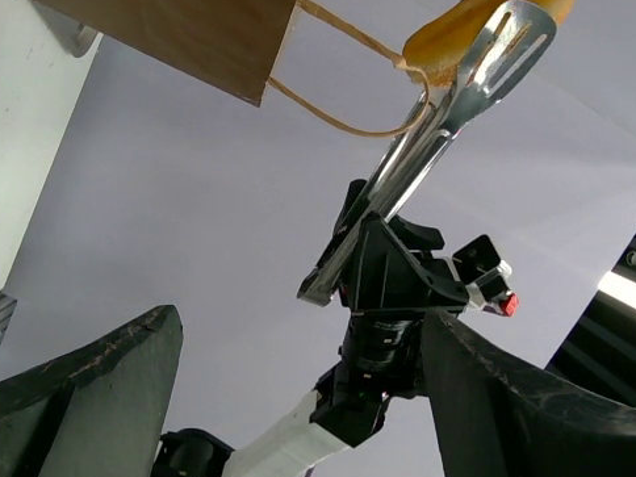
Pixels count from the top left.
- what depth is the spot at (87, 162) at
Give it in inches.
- The camera is 32.8 inches from the spot at (87, 162).
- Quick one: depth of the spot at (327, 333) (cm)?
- Maybe 92.0 centimetres.
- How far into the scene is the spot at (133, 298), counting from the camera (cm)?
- It's 89.1 centimetres away.
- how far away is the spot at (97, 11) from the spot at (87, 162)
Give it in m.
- Estimated: 0.587 metres.
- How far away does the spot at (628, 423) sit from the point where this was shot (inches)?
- 2.6 inches.
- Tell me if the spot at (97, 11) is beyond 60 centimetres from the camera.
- No
